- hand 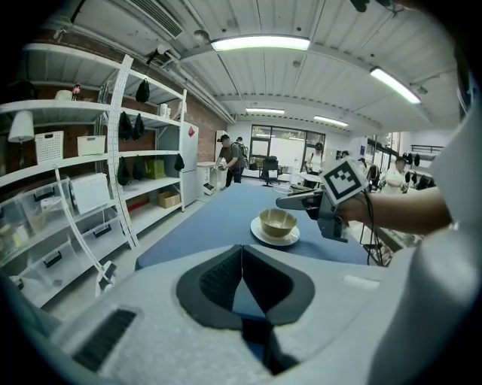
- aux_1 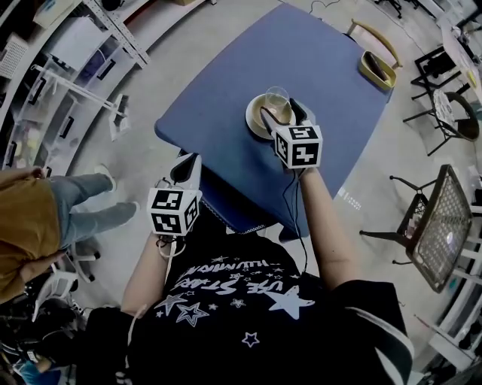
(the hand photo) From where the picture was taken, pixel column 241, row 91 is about 267 cm away.
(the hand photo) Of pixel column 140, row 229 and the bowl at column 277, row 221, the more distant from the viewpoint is pixel column 140, row 229.
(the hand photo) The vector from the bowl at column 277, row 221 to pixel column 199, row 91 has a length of 316 cm.
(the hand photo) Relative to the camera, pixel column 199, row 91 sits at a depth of 206 cm.
